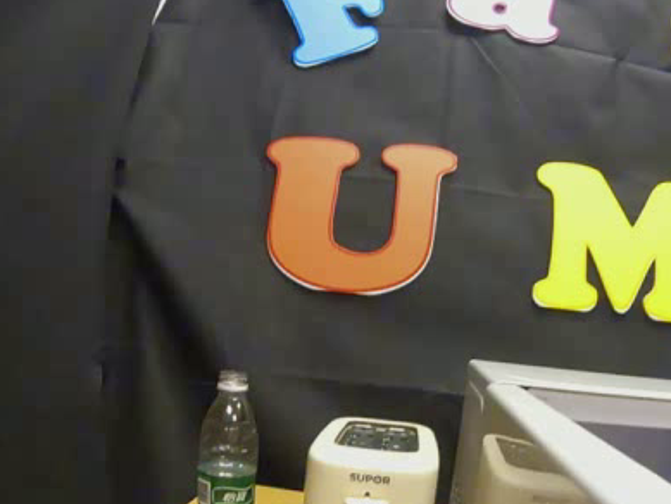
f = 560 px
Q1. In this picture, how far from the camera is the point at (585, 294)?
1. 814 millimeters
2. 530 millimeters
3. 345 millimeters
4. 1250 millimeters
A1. 1. 814 millimeters

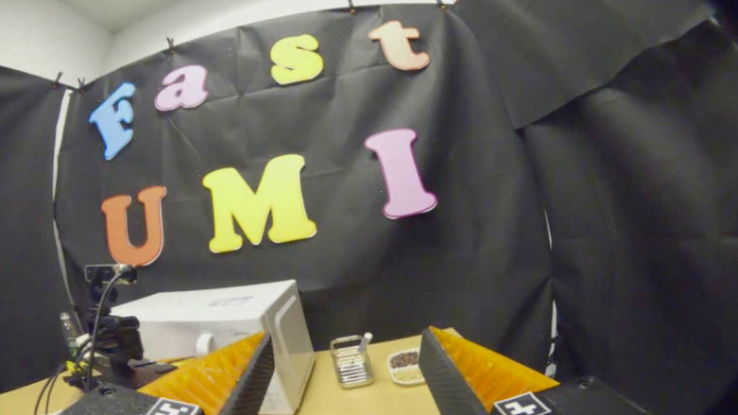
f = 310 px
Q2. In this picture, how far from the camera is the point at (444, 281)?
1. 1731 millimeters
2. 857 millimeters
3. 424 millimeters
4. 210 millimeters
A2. 2. 857 millimeters

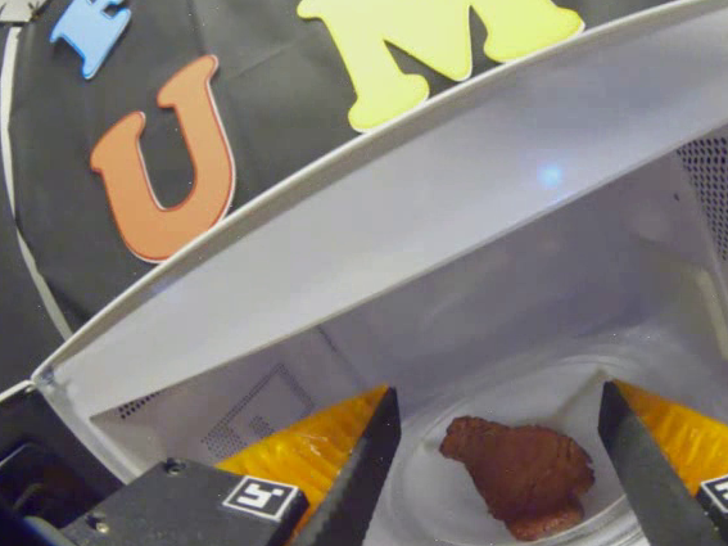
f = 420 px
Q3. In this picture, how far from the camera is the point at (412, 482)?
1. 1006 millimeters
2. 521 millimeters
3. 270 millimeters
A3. 3. 270 millimeters

